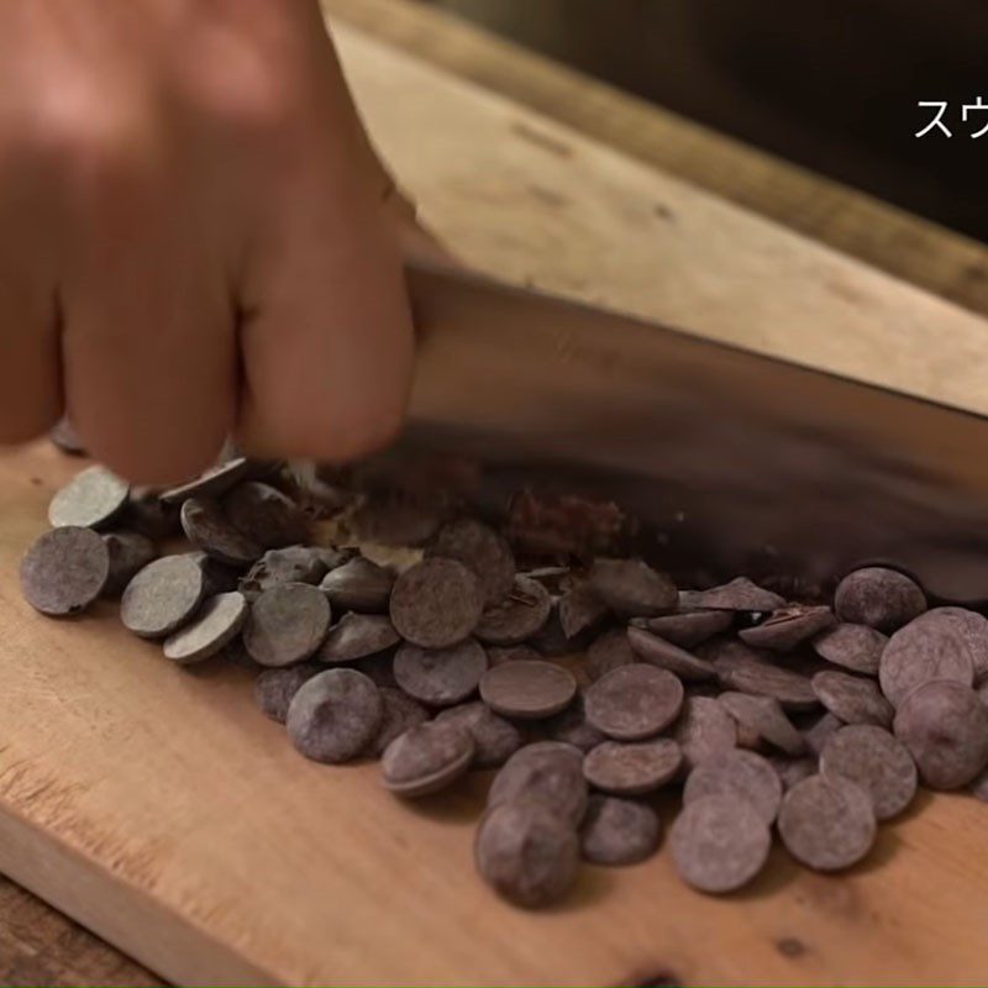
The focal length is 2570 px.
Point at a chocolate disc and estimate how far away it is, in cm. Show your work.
Location: (526, 854)
Edge pixels: (488, 810), (563, 894)
Size in the image = √((563 − 488)² + (894 − 810)²) = 113 px
Physical size ≈ 1.4 cm
Depth = focal length × physical size / size in the image = 2570 × 1.4 / 113 = 31.8 cm
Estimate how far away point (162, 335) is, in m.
0.319
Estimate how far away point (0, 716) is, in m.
0.344
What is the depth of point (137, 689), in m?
0.350
